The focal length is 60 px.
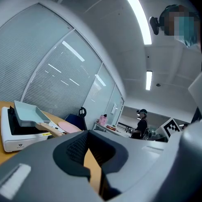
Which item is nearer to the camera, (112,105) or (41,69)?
(41,69)

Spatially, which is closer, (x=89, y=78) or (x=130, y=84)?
(x=89, y=78)

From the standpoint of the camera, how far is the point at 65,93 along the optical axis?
0.978 metres

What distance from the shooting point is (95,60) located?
4.555 feet

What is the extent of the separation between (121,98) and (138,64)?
73.40 inches

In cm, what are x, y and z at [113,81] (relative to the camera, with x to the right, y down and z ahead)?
(46.9, -72.9, 227.3)

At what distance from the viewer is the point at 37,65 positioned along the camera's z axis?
52.0 centimetres

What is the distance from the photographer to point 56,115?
896mm

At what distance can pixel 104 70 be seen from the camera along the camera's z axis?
69.08 inches

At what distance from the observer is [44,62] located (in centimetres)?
58.8

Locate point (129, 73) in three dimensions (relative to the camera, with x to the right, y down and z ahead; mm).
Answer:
(1391, -1288, 2810)

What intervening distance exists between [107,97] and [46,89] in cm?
174.1

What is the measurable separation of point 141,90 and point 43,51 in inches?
170.66

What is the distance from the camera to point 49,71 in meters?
0.685

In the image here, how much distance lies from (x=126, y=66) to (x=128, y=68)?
16.9 centimetres

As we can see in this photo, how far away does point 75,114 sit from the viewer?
48.06 inches

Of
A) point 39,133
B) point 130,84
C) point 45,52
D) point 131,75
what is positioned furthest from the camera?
point 130,84

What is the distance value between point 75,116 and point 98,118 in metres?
1.019

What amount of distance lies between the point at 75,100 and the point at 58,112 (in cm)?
39.3

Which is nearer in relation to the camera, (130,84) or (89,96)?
(89,96)

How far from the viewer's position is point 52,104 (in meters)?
0.817

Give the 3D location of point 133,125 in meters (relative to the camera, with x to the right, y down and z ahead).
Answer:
(2.102, 1.544, 3.700)

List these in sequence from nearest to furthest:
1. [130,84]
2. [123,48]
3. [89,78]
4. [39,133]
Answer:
1. [39,133]
2. [89,78]
3. [123,48]
4. [130,84]
